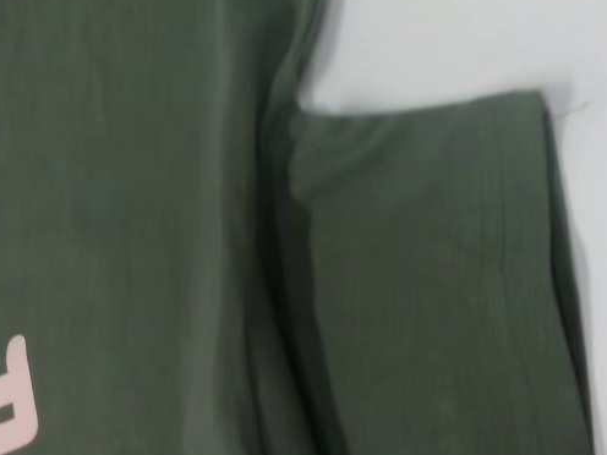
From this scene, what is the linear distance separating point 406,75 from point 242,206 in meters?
0.070

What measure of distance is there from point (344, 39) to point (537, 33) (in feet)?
0.220

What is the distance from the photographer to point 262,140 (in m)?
0.262

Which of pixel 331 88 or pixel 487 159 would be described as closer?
pixel 487 159

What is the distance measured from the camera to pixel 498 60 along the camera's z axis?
0.232 m

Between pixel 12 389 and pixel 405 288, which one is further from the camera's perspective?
pixel 12 389

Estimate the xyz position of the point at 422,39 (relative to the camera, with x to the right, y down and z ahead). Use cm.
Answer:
(3.9, -6.2, 24.7)

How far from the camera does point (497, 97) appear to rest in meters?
0.226

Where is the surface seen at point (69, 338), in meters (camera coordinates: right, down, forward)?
(-0.097, 0.046, 0.305)

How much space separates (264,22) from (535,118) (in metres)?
0.107

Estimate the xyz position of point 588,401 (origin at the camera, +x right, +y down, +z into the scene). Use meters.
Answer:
(0.076, 0.047, 0.201)

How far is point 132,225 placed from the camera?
29.9 centimetres

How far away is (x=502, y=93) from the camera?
0.743 feet

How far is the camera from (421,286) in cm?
22.9

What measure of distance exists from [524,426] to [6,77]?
0.285 m

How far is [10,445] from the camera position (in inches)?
12.30

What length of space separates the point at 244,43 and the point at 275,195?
0.059m

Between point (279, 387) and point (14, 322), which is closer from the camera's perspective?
point (279, 387)

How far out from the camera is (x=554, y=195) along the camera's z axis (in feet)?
0.706

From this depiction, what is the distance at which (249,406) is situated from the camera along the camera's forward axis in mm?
233

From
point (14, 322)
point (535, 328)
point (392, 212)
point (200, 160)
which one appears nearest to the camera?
point (535, 328)

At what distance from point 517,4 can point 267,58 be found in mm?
87

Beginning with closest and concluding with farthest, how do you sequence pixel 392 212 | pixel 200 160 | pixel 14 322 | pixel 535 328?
pixel 535 328, pixel 392 212, pixel 200 160, pixel 14 322
